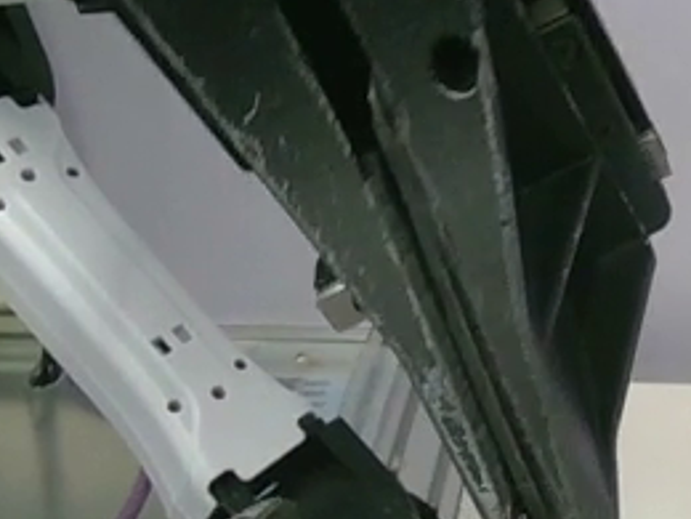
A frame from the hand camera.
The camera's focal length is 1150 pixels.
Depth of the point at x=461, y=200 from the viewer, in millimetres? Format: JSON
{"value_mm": 187}
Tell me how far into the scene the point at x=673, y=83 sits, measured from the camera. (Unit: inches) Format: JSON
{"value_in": 27.0}
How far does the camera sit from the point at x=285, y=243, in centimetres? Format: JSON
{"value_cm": 84.0}
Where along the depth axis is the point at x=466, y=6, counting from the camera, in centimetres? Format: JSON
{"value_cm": 18.9}
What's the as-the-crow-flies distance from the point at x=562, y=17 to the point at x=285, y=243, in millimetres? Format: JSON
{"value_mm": 626}
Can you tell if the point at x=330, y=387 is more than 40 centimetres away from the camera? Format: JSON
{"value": true}
